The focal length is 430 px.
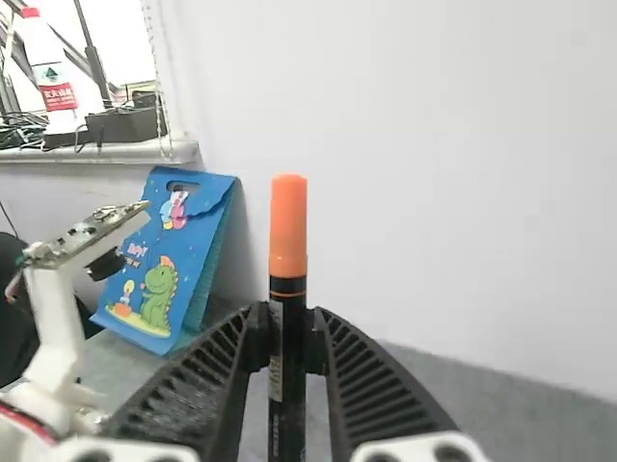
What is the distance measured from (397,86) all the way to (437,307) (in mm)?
261

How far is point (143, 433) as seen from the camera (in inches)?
2.91

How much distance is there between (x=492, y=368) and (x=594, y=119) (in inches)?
11.44

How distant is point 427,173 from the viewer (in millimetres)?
472

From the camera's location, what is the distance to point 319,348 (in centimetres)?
11.2

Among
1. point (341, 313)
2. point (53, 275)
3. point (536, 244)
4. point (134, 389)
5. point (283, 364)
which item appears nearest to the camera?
point (283, 364)

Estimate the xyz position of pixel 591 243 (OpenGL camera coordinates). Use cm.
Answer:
(25.5, -1.1, -40.7)

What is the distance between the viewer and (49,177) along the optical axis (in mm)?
902

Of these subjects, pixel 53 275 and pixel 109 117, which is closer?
pixel 53 275

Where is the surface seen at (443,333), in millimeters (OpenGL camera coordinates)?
(154, -125, -533)

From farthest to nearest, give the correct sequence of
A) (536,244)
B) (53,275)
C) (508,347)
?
1. (508,347)
2. (536,244)
3. (53,275)

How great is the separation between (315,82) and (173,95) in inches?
9.91

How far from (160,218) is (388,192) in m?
0.363

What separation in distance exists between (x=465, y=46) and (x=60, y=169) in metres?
0.796

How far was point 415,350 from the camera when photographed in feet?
1.816

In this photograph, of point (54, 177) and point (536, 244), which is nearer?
point (536, 244)

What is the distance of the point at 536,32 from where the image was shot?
37.6 centimetres

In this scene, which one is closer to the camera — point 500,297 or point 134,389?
point 500,297

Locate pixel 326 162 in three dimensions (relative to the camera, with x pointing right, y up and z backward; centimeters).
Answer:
(1.1, 8.7, -53.9)

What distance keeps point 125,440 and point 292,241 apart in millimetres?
60

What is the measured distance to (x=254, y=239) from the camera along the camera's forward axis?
661 millimetres

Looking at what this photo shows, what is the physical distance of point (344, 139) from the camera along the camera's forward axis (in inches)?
20.22

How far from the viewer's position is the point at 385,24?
17.52 inches
